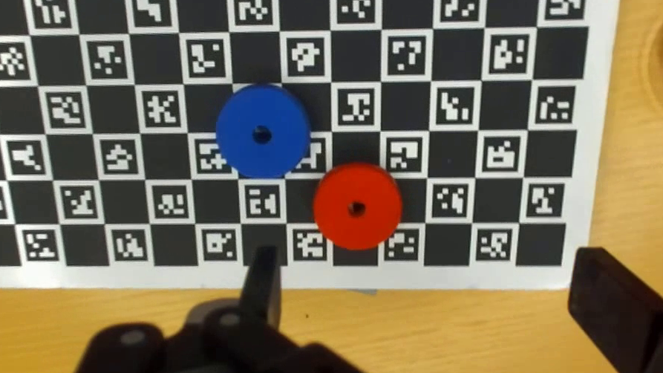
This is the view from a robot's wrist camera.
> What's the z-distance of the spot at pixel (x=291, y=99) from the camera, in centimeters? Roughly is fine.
21 cm
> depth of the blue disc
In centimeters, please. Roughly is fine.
21 cm
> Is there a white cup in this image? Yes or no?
no
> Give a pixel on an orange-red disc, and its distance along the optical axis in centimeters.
(x=371, y=184), 22 cm
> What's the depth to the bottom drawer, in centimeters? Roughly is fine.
not in this picture
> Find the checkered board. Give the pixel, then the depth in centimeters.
(x=108, y=276), 25 cm
